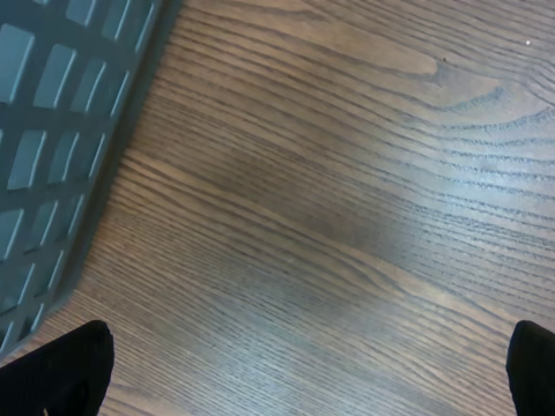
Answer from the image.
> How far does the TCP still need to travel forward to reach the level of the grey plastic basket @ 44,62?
82 millimeters
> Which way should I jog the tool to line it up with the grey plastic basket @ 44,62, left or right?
Left
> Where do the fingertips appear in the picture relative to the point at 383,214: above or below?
Below
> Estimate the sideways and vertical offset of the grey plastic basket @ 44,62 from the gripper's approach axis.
Left 100 millimeters / up 60 millimeters
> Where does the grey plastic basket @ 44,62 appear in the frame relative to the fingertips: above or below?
Above
